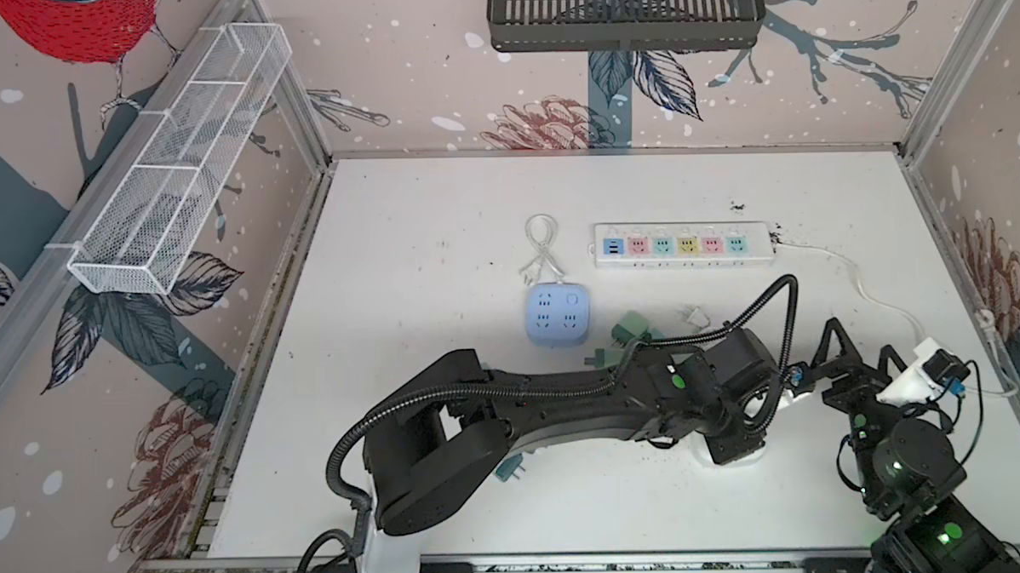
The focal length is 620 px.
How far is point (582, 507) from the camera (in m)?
0.82
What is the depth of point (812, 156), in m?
1.24
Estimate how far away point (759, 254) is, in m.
1.04
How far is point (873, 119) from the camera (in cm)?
122.1
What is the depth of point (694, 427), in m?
0.63
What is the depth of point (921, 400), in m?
0.67
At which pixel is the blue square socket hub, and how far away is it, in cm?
(557, 312), 97.5 cm
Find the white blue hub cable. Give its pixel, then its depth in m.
(541, 228), 1.113 m
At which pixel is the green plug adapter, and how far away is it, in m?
(633, 324), 0.979 m
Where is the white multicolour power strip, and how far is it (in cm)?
(616, 244), 106.3 cm
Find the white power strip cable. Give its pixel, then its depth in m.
(875, 302), 1.010 m
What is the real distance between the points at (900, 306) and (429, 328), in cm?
75.9
